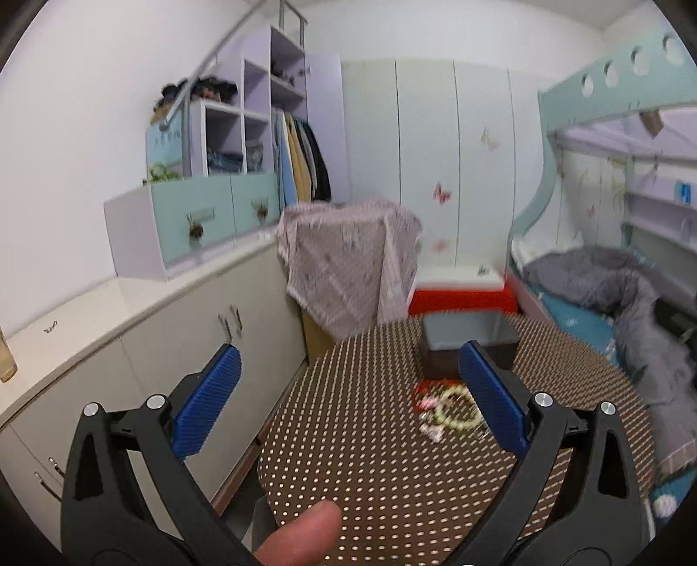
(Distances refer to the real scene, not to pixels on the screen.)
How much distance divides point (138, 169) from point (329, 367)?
1101 mm

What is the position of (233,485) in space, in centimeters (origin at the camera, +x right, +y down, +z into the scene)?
(-43.5, 81.1, 69.0)

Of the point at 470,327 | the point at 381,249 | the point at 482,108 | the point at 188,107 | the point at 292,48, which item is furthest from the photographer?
the point at 482,108

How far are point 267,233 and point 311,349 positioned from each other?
2.107 feet

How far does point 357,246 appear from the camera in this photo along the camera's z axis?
3.630ft

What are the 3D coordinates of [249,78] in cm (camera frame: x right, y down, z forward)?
(-52.5, -99.9, 107.4)

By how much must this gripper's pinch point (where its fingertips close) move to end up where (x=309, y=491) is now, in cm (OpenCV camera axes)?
(-4.1, 19.2, 7.2)

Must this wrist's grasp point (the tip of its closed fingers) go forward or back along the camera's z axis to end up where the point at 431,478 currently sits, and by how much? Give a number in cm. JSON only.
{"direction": "forward", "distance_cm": 7.9}

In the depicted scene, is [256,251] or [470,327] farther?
[256,251]

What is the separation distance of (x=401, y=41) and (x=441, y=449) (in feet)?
6.84

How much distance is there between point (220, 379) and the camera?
8.9 centimetres

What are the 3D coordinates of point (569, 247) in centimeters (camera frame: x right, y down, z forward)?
(152.7, -14.9, 140.9)

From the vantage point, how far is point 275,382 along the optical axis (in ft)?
3.59

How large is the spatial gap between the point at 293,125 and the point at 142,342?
1.25 m

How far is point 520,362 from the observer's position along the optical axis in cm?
36.3

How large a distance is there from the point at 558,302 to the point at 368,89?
1.71m

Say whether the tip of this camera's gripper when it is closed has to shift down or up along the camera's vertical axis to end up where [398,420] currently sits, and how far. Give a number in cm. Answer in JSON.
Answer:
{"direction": "down", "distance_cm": 15.6}

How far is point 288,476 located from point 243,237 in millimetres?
952

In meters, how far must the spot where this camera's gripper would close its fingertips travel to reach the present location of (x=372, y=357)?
0.32

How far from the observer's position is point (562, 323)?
0.88m

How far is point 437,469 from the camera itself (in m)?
0.22

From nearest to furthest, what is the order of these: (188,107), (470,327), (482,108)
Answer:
1. (470,327)
2. (188,107)
3. (482,108)

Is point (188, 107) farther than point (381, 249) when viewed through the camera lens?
No

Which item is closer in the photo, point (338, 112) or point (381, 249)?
point (381, 249)

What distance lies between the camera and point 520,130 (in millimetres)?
1349

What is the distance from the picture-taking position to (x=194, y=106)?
0.70m

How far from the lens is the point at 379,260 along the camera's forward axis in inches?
43.05
